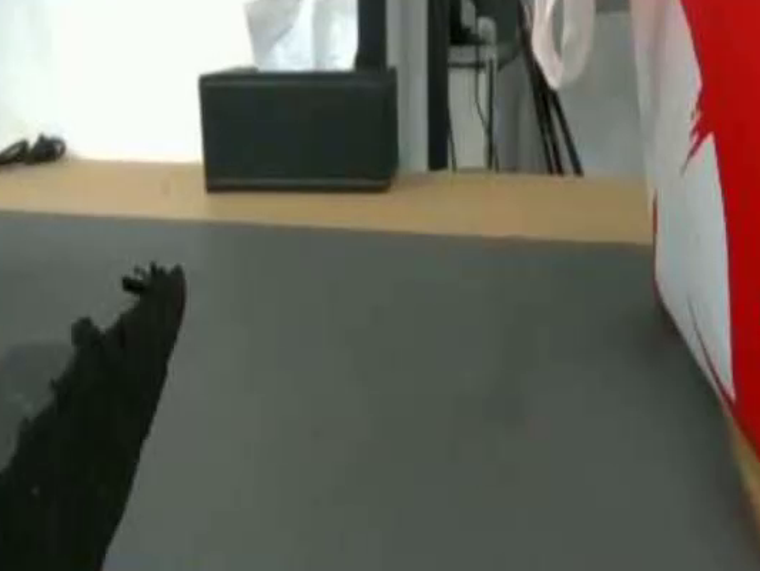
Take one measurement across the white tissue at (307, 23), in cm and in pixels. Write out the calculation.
Actual size: about 12.0 cm
Edge pixels: (249, 26), (357, 22)
Size in pixels = sqrt((357 - 249)^2 + (26 - 22)^2) = 108 px
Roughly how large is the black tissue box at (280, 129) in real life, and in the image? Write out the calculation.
Actual size: about 21.0 cm
Edge pixels: (203, 129), (397, 129)
Size in pixels = 397 - 203 = 194 px
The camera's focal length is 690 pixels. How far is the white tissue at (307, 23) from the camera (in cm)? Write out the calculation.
Depth = focal length * actual size / size in pixels = 690 * 12.0 / 108 = 76.7 cm
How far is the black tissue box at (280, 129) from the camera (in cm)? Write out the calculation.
Depth = focal length * actual size / size in pixels = 690 * 21.0 / 194 = 74.7 cm
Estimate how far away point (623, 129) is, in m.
2.863
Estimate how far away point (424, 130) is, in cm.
155.9
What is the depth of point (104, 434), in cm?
10.0
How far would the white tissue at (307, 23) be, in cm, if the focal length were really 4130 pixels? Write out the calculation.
Depth = focal length * actual size / size in pixels = 4130 * 12.0 / 108 = 458.9 cm
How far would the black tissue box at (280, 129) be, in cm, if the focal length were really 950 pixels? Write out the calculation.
Depth = focal length * actual size / size in pixels = 950 * 21.0 / 194 = 102.8 cm
